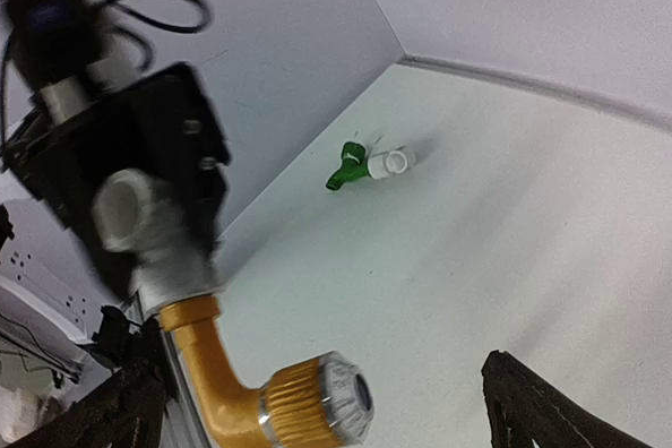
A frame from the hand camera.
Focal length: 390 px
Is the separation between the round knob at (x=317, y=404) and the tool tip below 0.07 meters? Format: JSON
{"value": true}
